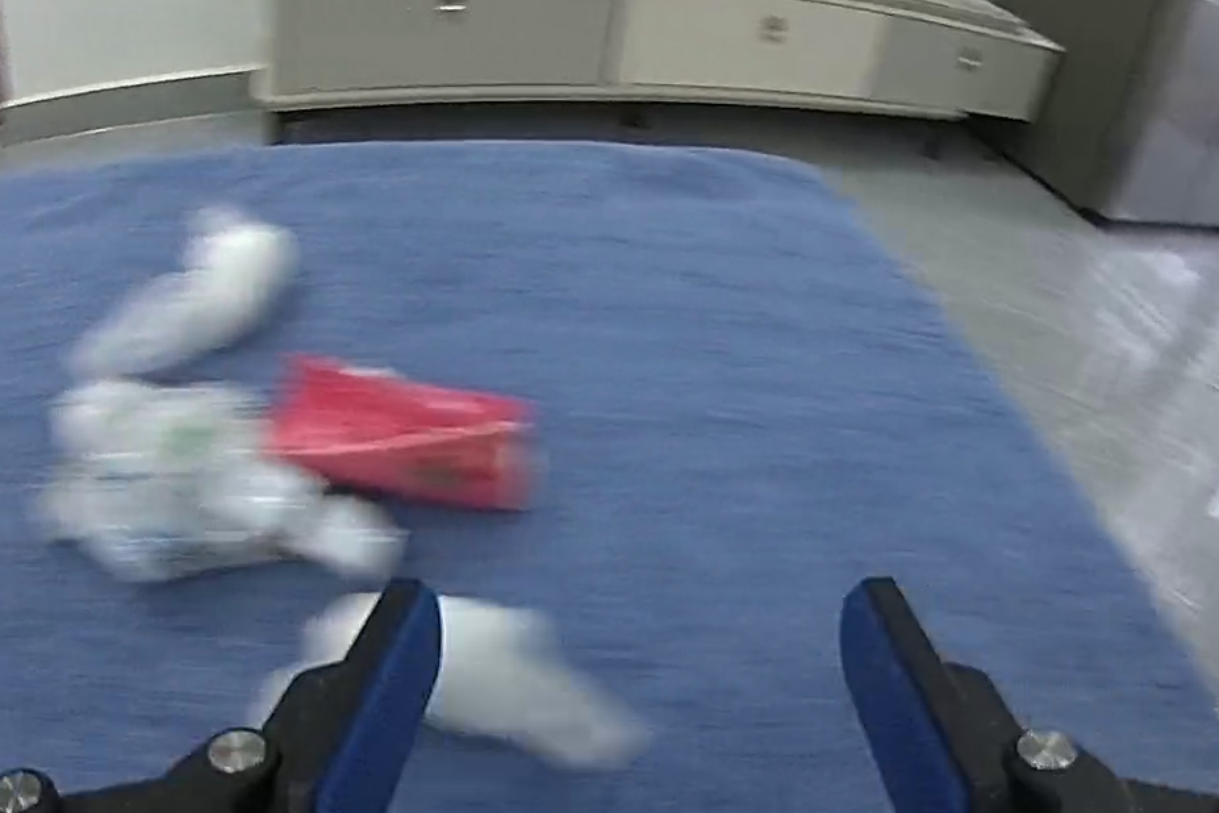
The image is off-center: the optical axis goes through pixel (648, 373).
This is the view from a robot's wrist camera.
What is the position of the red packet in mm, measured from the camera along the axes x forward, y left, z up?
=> (213, 65, -17)
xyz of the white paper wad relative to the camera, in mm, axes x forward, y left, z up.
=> (255, 148, 29)
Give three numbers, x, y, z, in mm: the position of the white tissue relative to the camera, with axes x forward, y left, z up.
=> (177, 28, -69)
